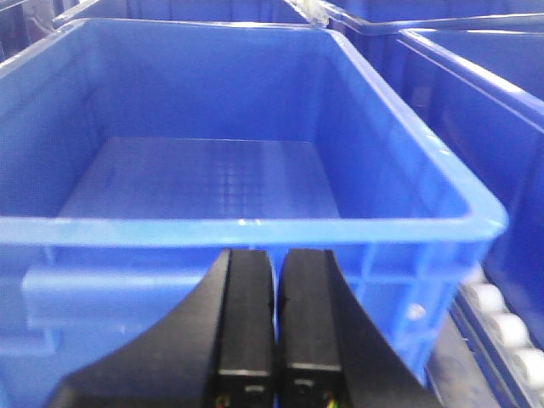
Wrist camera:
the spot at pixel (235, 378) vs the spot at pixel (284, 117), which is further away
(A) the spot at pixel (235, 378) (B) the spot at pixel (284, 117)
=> B
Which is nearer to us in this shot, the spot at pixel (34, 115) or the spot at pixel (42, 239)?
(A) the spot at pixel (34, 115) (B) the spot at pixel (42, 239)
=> B
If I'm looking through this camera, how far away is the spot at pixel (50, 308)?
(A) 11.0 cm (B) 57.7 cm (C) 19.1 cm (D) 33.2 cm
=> C
